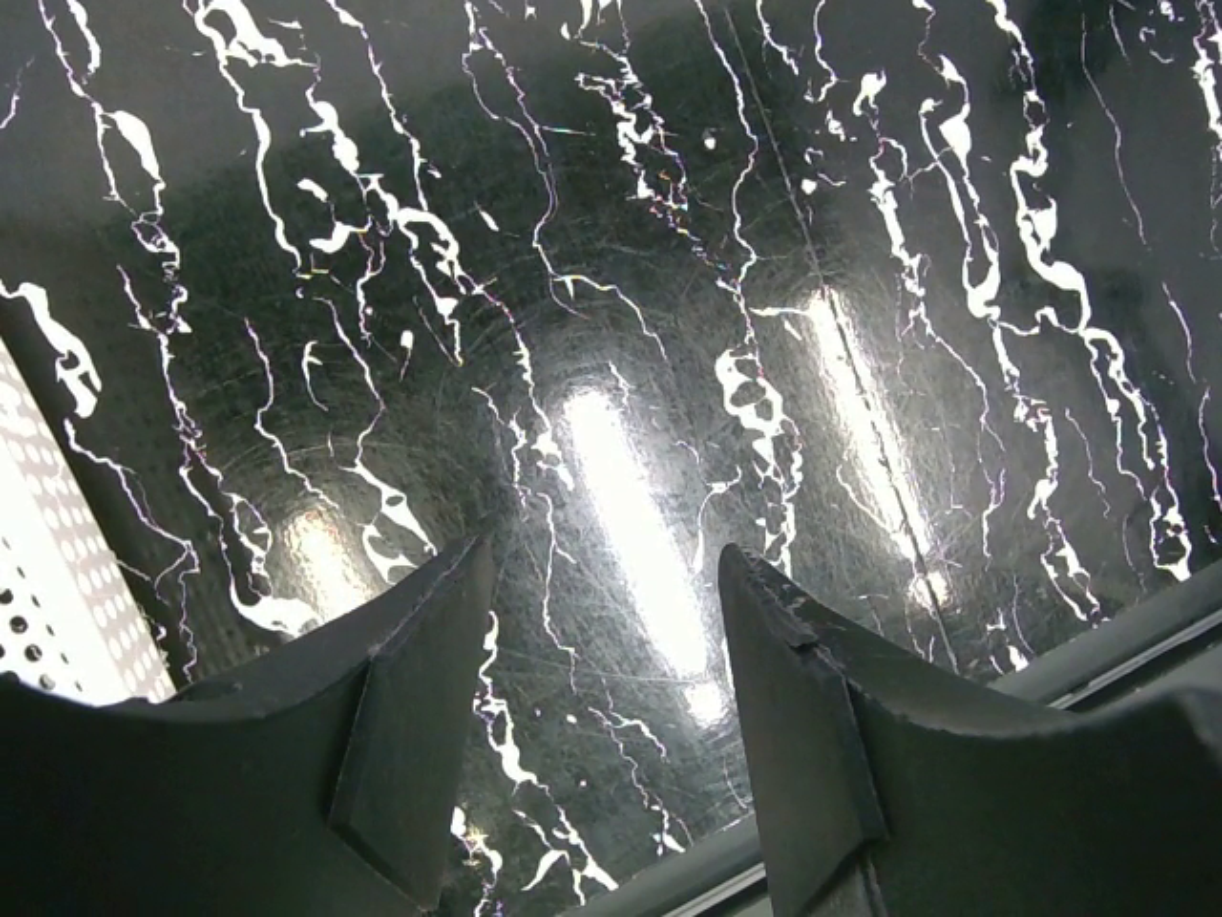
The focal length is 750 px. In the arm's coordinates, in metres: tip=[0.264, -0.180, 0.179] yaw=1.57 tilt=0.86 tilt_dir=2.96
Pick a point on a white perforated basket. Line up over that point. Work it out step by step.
White perforated basket: pixel (73, 631)
Spot straight below the gripper: (524, 500)
Error right in the picture ≈ -0.134 m
Error up in the picture ≈ -0.031 m
Picture right, in the arm's axes = (cos(yaw), sin(yaw)) = (cos(1.57), sin(1.57)) = (0.001, 1.000)
Picture up, in the arm's axes = (-sin(yaw), cos(yaw)) = (-1.000, 0.001)
Move = error right × picture right + error up × picture up = -0.134 × (0.001, 1.000) + (-0.031) × (-1.000, 0.001) = (0.031, -0.134) m
Goal = tip + move = (0.264, -0.180) + (0.031, -0.134) = (0.295, -0.314) m
Length of the move = √(0.031² + (-0.134)²) = 0.138 m
Lined up already (within 0.02 m)? 0.138 ≥ 0.02, so no
